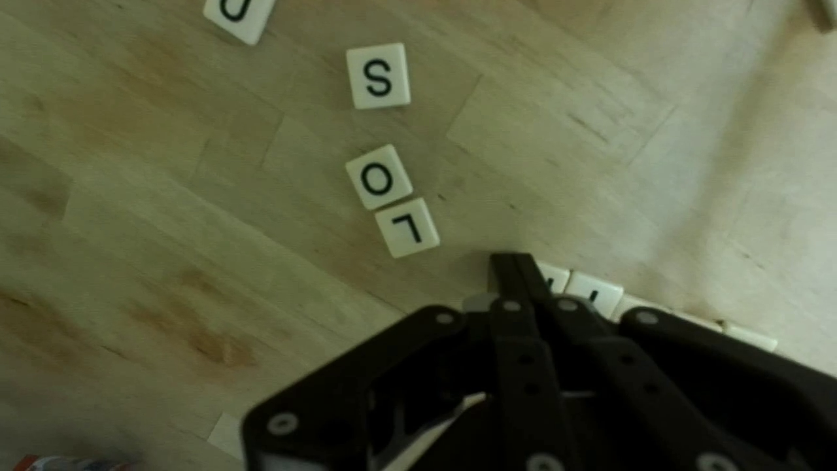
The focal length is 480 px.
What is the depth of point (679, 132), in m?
0.150
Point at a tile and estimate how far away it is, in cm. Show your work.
Pixel: (379, 79)
Endpoints: (374, 45), (382, 106)
Size in pixels = sqrt((382 - 374)**2 + (106 - 45)**2) = 62 px
True size ~ 1.9 cm
Distance = focal length * true size / size in pixels = 480 * 1.9 / 62 = 14.7 cm
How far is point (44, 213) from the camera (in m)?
0.198
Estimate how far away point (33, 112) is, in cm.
18.1
